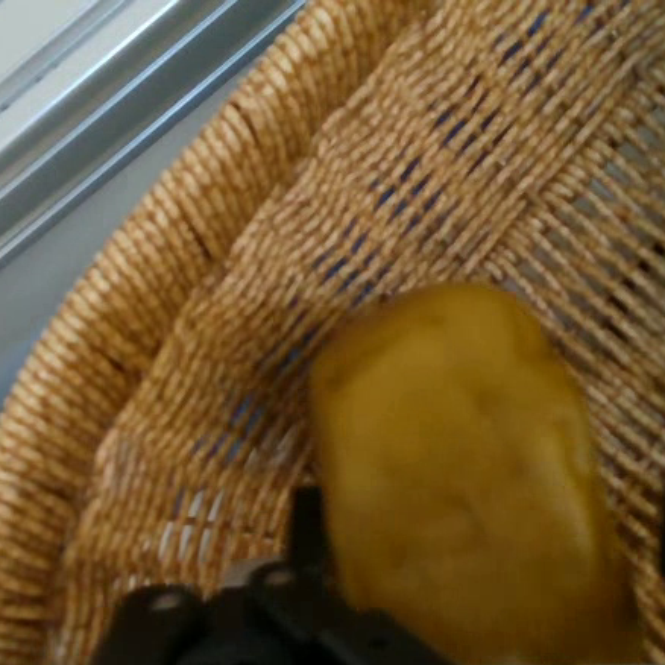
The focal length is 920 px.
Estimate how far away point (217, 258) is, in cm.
18.0
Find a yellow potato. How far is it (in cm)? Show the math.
Location: (466, 471)
Endpoints: (325, 525), (596, 460)
Size in pixels = √((596 - 325)² + (525 - 460)²) = 279 px
True size ≈ 4.9 cm
Distance from the camera = focal length · true size / size in pixels = 920 · 4.9 / 279 = 16.2 cm
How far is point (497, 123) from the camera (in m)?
0.209
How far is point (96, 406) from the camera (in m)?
0.172
